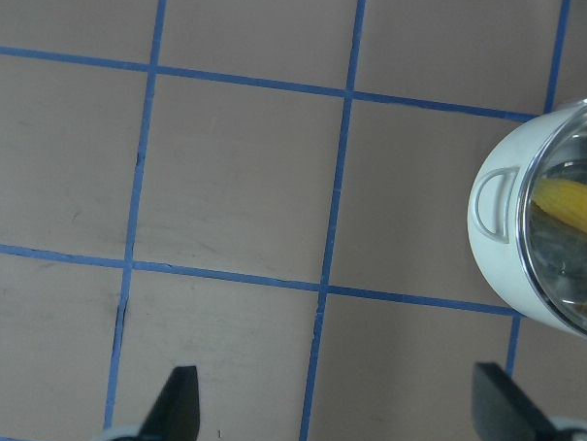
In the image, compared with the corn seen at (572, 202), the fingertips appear lower.
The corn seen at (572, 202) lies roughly 41 centimeters from the fingertips.
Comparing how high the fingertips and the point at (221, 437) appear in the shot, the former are higher.
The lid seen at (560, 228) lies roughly 45 centimeters from the fingertips.
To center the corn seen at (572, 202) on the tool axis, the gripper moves 27 centimeters to the right and 4 centimeters up.
